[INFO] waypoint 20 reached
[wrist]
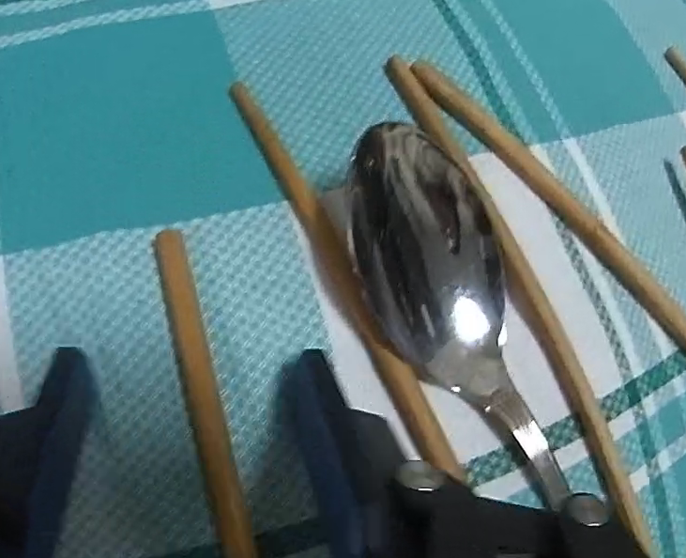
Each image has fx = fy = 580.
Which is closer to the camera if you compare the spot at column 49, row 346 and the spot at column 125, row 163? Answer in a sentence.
The spot at column 49, row 346 is closer to the camera.
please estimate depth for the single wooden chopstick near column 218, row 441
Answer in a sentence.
The camera is 11.7 cm from the single wooden chopstick near column 218, row 441.
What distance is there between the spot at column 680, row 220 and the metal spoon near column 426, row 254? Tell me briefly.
Around 11.5 cm, point to point.
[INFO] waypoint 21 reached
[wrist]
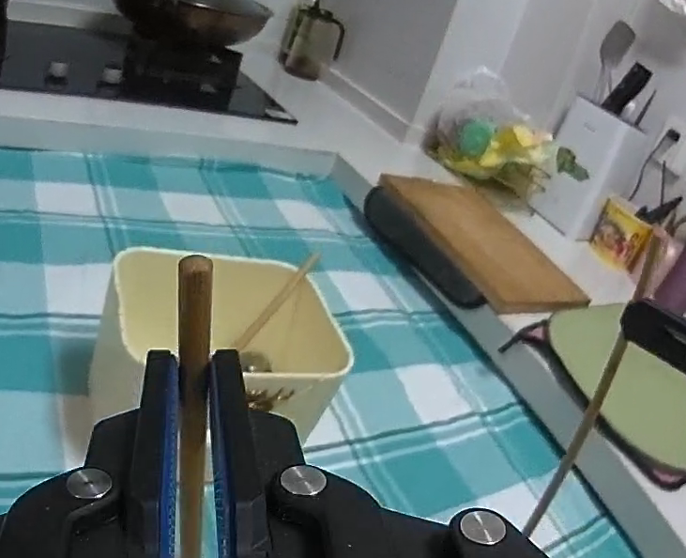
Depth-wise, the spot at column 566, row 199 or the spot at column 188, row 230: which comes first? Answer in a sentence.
The spot at column 188, row 230 is closer to the camera.
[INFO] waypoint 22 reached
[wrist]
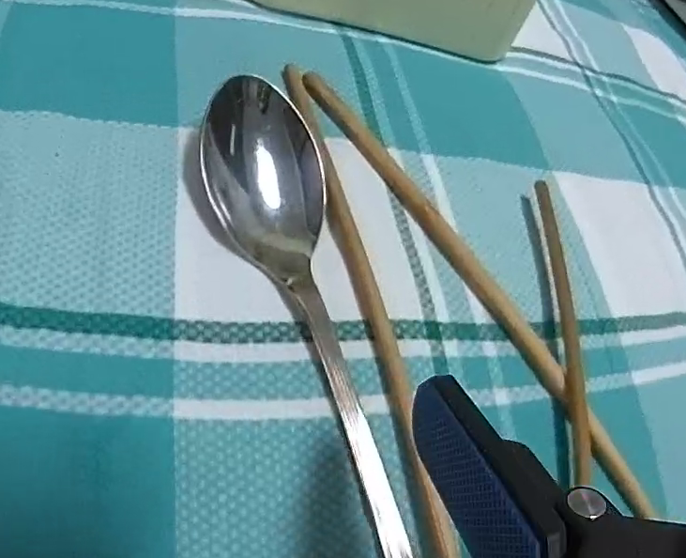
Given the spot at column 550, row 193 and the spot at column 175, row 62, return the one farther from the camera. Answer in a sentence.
That's the spot at column 550, row 193.
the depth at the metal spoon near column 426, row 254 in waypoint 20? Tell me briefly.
Looks like 12.2 cm.
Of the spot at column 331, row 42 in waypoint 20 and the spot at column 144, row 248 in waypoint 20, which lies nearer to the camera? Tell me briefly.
Looks like the spot at column 144, row 248 in waypoint 20.
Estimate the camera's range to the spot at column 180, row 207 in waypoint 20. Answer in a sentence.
That's 13.5 cm.
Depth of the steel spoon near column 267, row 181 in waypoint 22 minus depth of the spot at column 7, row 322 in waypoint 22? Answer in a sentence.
The steel spoon near column 267, row 181 in waypoint 22 is farther by 3.4 cm.
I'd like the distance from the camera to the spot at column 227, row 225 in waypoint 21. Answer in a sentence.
Its depth is about 73.3 cm.
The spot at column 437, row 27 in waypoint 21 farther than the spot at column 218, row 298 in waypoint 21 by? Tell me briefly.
Close to 59.8 cm.
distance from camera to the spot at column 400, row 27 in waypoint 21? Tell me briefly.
Somewhere near 114.0 cm.
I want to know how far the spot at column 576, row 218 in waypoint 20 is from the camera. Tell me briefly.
About 15.9 cm.
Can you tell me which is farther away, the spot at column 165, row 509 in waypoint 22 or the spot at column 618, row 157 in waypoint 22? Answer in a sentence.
It's the spot at column 618, row 157 in waypoint 22.
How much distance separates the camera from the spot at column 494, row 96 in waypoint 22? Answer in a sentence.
Its depth is about 26.9 cm.
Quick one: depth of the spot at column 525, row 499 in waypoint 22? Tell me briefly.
Maybe 8.4 cm.
